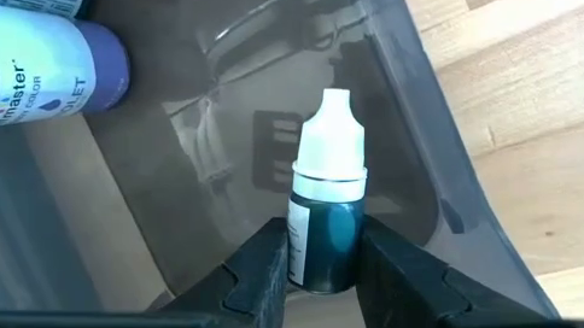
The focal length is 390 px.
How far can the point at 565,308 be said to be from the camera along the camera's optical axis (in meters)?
0.141

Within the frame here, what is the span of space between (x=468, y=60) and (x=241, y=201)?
9.5 centimetres

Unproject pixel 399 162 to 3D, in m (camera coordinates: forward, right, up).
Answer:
(0.141, 0.038, 0.001)

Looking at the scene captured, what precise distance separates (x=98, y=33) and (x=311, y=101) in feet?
0.267

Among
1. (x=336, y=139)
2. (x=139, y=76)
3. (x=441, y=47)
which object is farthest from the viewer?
(x=139, y=76)

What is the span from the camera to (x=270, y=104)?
0.476ft

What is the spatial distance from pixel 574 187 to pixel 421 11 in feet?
0.251

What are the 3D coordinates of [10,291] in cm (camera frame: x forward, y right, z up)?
(19.3, -14.6, -6.6)

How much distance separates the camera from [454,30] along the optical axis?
0.421 ft

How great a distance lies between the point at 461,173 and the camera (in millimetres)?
138

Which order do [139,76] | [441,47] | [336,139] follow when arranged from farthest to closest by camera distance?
[139,76] → [441,47] → [336,139]

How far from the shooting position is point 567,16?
0.400 feet

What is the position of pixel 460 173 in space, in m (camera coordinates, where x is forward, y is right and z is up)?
(0.138, 0.058, -0.003)

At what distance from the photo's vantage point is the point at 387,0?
0.130 metres

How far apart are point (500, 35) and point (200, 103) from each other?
0.345ft

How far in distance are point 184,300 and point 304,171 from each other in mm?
42

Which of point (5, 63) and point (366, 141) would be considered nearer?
point (5, 63)

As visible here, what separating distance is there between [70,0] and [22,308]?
156 mm

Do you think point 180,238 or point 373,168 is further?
point 180,238

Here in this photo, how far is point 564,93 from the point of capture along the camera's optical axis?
0.127 metres

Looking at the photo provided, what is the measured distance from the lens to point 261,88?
145 millimetres

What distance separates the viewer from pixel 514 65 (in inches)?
5.02

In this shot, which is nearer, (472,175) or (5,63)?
(5,63)
